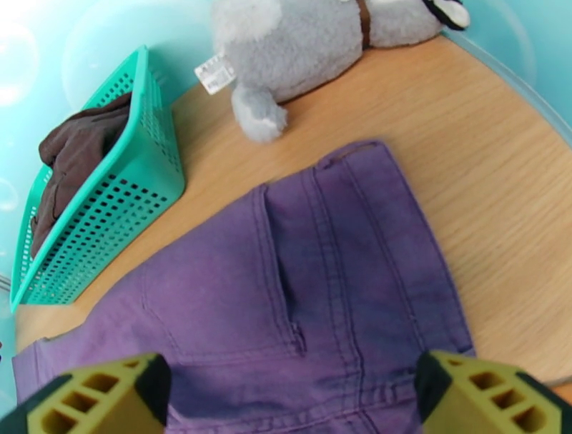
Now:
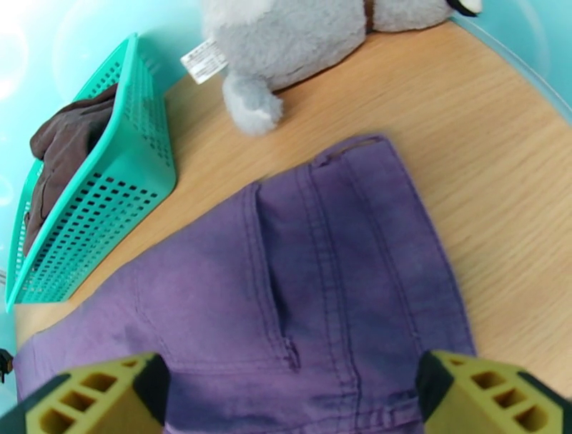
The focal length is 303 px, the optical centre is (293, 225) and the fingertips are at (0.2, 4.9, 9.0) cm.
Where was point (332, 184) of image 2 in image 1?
[334, 185]
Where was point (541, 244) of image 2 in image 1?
[526, 234]
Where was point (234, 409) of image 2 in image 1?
[242, 396]
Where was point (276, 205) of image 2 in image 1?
[283, 204]
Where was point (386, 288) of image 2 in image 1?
[384, 276]
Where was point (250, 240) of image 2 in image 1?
[260, 235]
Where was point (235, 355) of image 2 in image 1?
[243, 343]
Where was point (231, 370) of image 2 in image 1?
[239, 358]
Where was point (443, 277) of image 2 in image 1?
[436, 265]
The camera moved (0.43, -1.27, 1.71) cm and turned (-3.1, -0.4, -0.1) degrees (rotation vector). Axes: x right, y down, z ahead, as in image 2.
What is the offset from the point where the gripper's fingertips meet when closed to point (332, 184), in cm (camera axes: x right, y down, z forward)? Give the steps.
Same point in image 1: (334, 185)
Lens distortion: small
Corrected for the turn = (334, 185) rotated by (3.1, 0.4, 0.1) degrees = (337, 168)
Shift in y = 168 - 184 = -16 px
Pixels from centre = 168 - 225 = -57 px
Depth = (focal length * move down - pixels from centre * move ahead) / shift = (303 * (-1.27) - (-57) * 1.71) / (-16) = (-384.81 - (-97.47)) / (-16) = -287.34 / (-16) = 18.0 cm
Right of the camera = (x - centre x) * depth / focal length = (332 - 293) * 18.0 / 303 = 2.3 cm
Down from the camera = (y - centre y) * depth / focal length = (184 - 225) * 18.0 / 303 = -2.4 cm
Offset = (right, down, depth) - fingertips = (2.3, -2.4, 18.0) - (0.2, 4.9, 9.0) = (2.1, -7.3, 9.0) cm
Would closing now pinch that exact spot? no
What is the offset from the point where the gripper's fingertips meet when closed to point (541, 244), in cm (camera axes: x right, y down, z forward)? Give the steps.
Same point in image 1: (526, 234)
Lens distortion: too large to triangulate
Estimated depth: about 12.3 cm
Right of the camera: about 14.1 cm
Down from the camera: about 1.1 cm
Offset = (right, down, depth) - fingertips = (14.1, 1.1, 12.3) - (0.2, 4.9, 9.0) = (13.9, -3.8, 3.3) cm
Would closing now pinch that exact spot? no
